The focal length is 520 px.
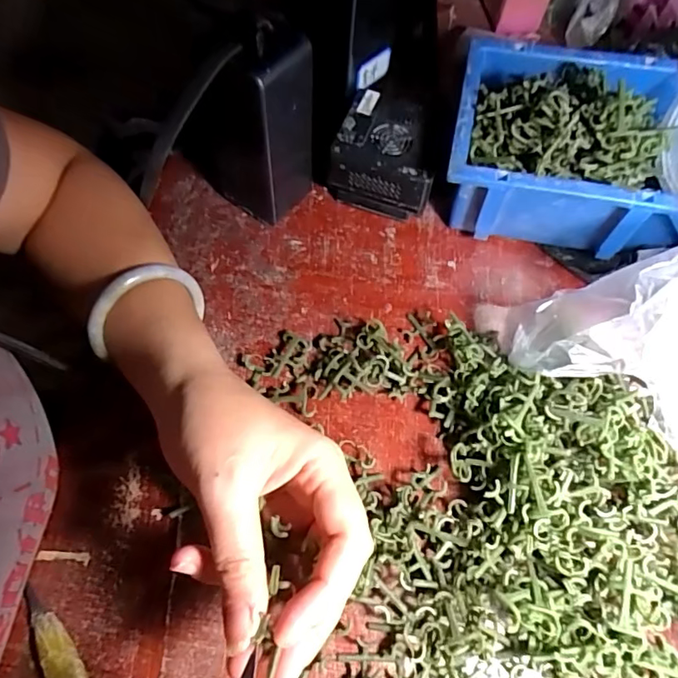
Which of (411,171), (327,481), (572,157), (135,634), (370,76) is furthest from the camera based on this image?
(370,76)

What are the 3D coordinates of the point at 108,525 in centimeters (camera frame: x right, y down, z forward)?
(-13.3, 10.8, 29.8)

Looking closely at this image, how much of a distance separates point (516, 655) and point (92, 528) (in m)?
0.24

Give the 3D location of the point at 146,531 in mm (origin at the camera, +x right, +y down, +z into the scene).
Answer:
(-111, 111, 298)

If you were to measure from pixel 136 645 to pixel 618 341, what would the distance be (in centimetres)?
30.7

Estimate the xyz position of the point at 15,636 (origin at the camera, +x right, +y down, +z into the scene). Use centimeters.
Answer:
(-17.0, 15.6, 27.2)

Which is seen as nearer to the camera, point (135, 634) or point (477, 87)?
point (135, 634)

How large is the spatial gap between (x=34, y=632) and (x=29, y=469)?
93mm

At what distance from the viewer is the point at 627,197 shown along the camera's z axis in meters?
0.32

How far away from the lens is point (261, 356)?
1.132 feet

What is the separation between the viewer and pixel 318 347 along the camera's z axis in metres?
0.35

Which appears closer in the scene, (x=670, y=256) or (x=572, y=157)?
(x=670, y=256)

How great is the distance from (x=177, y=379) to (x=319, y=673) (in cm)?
17.1

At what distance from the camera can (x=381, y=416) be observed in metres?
0.34

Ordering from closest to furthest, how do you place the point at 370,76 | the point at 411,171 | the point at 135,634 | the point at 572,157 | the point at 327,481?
the point at 327,481 < the point at 135,634 < the point at 572,157 < the point at 411,171 < the point at 370,76

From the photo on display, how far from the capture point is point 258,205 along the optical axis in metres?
0.39

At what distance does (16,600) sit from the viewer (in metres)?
0.24

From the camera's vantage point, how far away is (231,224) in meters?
0.40

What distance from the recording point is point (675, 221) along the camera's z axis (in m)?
0.32

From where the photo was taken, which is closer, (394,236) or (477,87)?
(477,87)

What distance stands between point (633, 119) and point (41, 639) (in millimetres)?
442

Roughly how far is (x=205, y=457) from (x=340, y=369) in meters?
0.13

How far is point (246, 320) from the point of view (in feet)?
1.19
